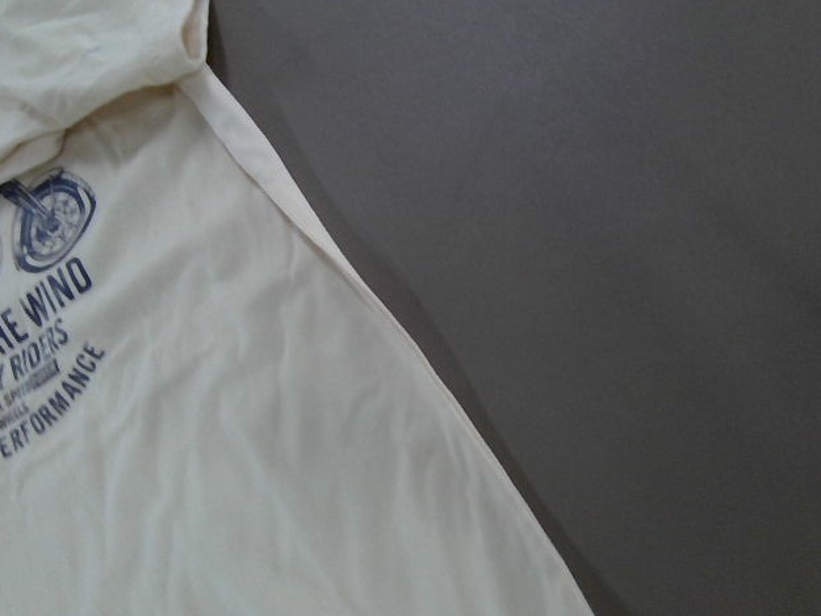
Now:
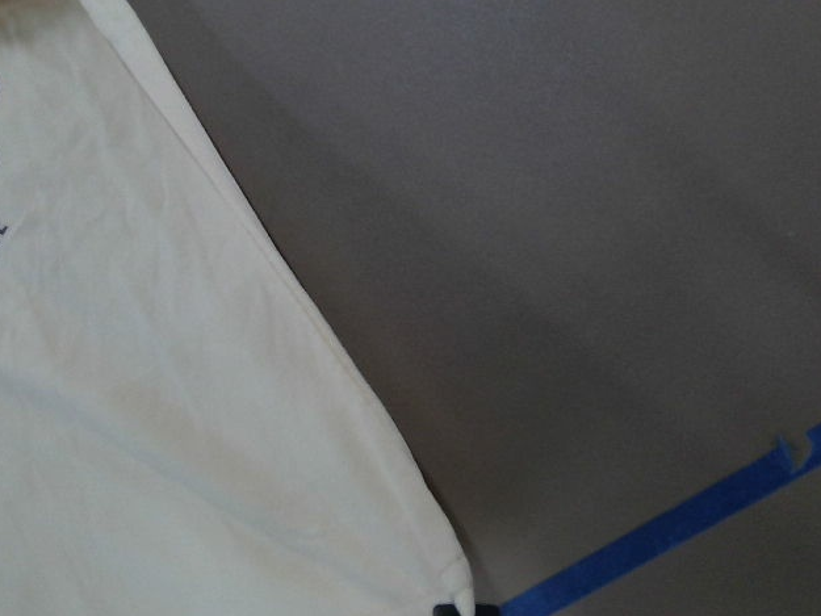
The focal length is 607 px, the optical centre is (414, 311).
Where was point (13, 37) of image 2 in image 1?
[119, 155]
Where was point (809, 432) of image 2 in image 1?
out of view
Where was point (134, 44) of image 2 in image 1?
[250, 171]
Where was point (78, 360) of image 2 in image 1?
[179, 504]
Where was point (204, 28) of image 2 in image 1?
[327, 162]
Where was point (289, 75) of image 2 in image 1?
[420, 222]
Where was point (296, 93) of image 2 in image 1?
[427, 242]
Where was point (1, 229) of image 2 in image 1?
[98, 353]
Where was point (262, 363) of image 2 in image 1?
[385, 530]
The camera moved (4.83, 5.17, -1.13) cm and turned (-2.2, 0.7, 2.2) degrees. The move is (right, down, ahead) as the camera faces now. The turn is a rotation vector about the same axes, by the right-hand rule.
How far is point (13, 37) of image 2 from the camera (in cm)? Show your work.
Same point in image 1: (119, 155)
Lens distortion: small
Corrected for the turn = (119, 155) rotated by (2.2, -0.7, -2.2) degrees = (100, 141)
Shift in y = 141 - 37 = 104 px
Pixels from centre = 141 - 311 = -170 px
Depth = (focal length * move down - pixels from centre * move ahead) / shift = (607 * 5.17 - (-170) * (-1.13)) / 104 = (3138.19 - 192.1) / 104 = 2946.09 / 104 = 28.3 cm
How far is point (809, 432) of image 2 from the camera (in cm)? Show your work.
Same point in image 1: out of view, so can't triangulate
Depth ~ 18.1 cm
